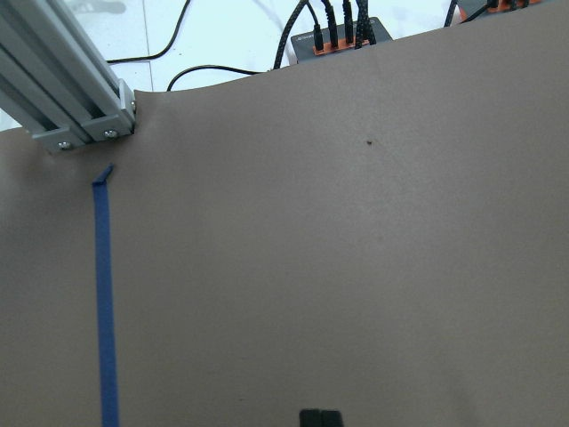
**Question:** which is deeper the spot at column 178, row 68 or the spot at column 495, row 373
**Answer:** spot at column 178, row 68

